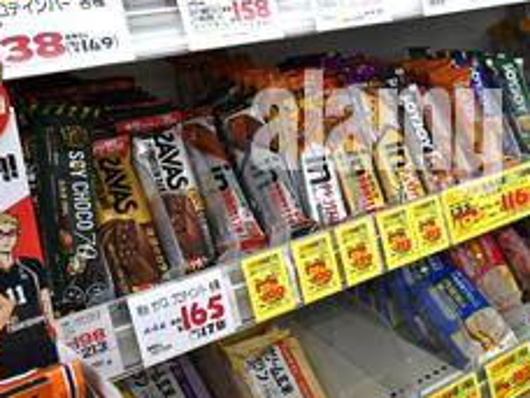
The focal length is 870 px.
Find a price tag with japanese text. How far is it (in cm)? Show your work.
Position in the image: (182, 315)
Edge pixels: (138, 336), (233, 294)
Size in pixels = √((233 − 138)² + (336 − 294)²) = 104 px
Physical size ≈ 7.8 cm
Distance from the camera = focal length × physical size / size in pixels = 870 × 7.8 / 104 = 65.2 cm
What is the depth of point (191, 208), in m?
0.732
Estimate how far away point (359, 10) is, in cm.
69.7
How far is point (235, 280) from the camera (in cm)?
67.2
